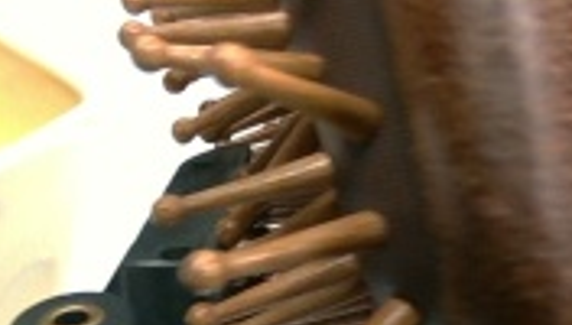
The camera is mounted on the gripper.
Work out how much farther the surface at 60,21 lies from the camera than the surface at 170,300 does.
A. 428 mm
B. 939 mm

A

Estimate how far from the lens the surface at 82,160 is.
A. 502 mm
B. 2220 mm
C. 239 mm
D. 1055 mm

C

Please verify whether the lens is less than 500 mm from the surface at 66,235.
A. Yes
B. No

A

Would the surface at 128,147 be farther from the viewpoint than the surface at 1,141?
A. Yes
B. No

A

